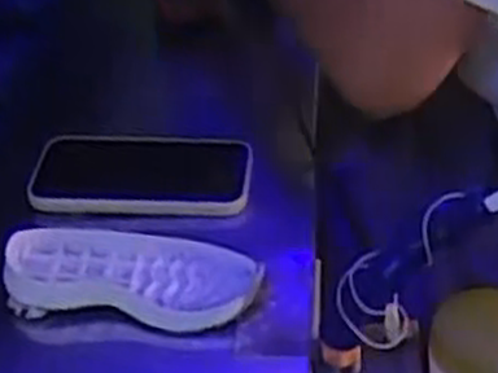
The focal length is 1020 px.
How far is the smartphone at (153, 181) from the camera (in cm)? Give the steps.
Edge pixels: (32, 174), (251, 178)
Physical span parallel to the image plane ≈ 15.6 cm
Span in pixels = √((251 − 32)² + (178 − 174)²) = 219 px
Distance = focal length × physical span / span in pixels = 1020 × 15.6 / 219 = 72.7 cm
